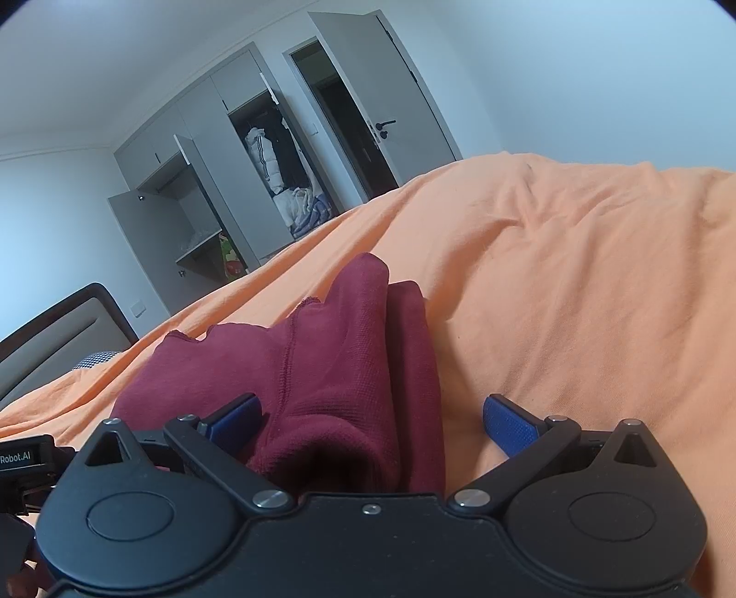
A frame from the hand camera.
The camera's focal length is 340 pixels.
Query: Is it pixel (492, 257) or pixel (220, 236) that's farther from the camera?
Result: pixel (220, 236)
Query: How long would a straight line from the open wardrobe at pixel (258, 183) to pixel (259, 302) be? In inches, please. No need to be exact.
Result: About 103 inches apart.
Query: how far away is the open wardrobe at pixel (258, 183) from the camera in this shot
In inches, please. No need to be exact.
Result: Somewhere near 107 inches.
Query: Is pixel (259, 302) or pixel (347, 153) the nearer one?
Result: The closer one is pixel (259, 302).
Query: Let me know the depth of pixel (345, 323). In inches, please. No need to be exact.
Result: Roughly 6 inches from the viewpoint.
